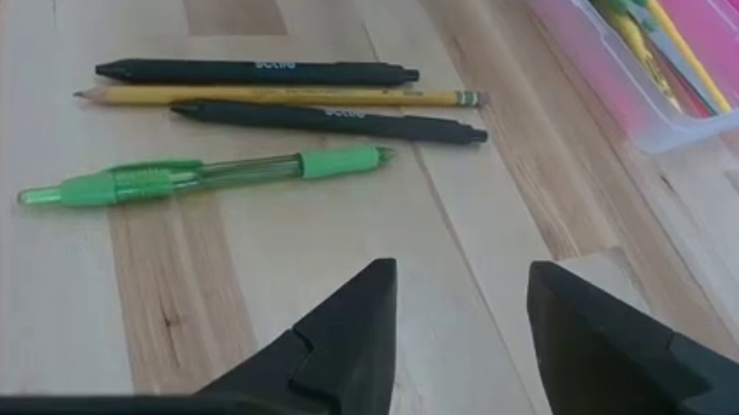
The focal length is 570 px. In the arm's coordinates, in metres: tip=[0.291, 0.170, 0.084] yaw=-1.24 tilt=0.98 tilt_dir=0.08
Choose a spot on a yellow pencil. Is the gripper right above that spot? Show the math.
Yellow pencil: at (119, 94)
Going straight down, the gripper lands at: (333, 399)
Offset right in the image ≈ -0.097 m
Offset up in the image ≈ 0.109 m
Image right, in the arm's axes = (cos(yaw), sin(yaw)) = (cos(-1.24), sin(-1.24)) = (0.325, -0.946)
Image up, in the arm's axes = (-sin(yaw), cos(yaw)) = (0.946, 0.325)
Move = offset right × image right + offset up × image up = -0.097 × (0.325, -0.946) + 0.109 × (0.946, 0.325) = (0.072, 0.127) m
Target = tip + move = (0.291, 0.170) + (0.072, 0.127) = (0.363, 0.297) m
Distance to move = √(0.072² + 0.127²) = 0.146 m
Lined up (within 0.02 m)? 0.146 ≥ 0.02, so no
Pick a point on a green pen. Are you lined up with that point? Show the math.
Green pen: at (153, 179)
Going straight down, the gripper lands at: (333, 399)
Offset right in the image ≈ -0.074 m
Offset up in the image ≈ 0.071 m
Image right, in the arm's axes = (cos(yaw), sin(yaw)) = (cos(-1.24), sin(-1.24)) = (0.325, -0.946)
Image up, in the arm's axes = (-sin(yaw), cos(yaw)) = (0.946, 0.325)
Move = offset right × image right + offset up × image up = -0.074 × (0.325, -0.946) + 0.071 × (0.946, 0.325) = (0.043, 0.093) m
Target = tip + move = (0.291, 0.170) + (0.043, 0.093) = (0.334, 0.263) m
Distance to move = √(0.043² + 0.093²) = 0.102 m
Lined up (within 0.02 m)? 0.102 ≥ 0.02, so no
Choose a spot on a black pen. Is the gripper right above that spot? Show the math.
Black pen: at (242, 113)
Going straight down, the gripper lands at: (333, 399)
Offset right in the image ≈ -0.049 m
Offset up in the image ≈ 0.112 m
Image right, in the arm's axes = (cos(yaw), sin(yaw)) = (cos(-1.24), sin(-1.24)) = (0.325, -0.946)
Image up, in the arm's axes = (-sin(yaw), cos(yaw)) = (0.946, 0.325)
Move = offset right × image right + offset up × image up = -0.049 × (0.325, -0.946) + 0.112 × (0.946, 0.325) = (0.090, 0.083) m
Target = tip + move = (0.291, 0.170) + (0.090, 0.083) = (0.381, 0.253) m
Distance to move = √(0.090² + 0.083²) = 0.122 m
Lined up (within 0.02 m)? 0.122 ≥ 0.02, so no
